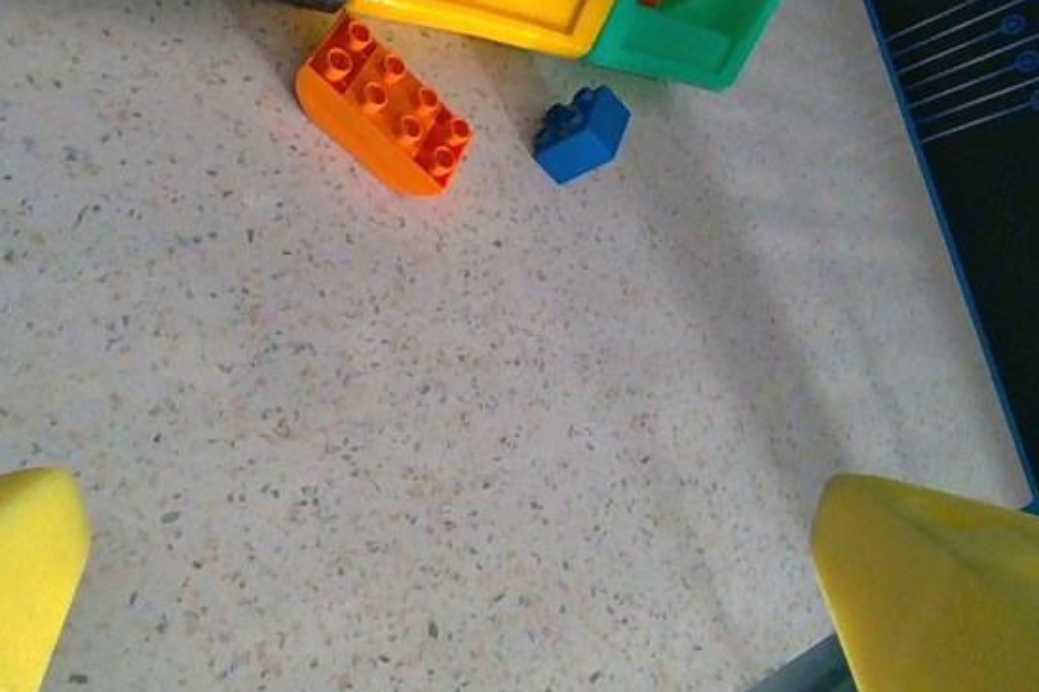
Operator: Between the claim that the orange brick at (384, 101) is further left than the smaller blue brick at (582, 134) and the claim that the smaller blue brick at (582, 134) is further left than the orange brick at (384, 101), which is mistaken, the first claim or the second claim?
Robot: the second claim
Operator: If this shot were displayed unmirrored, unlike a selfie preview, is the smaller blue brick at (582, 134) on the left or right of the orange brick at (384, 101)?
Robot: right
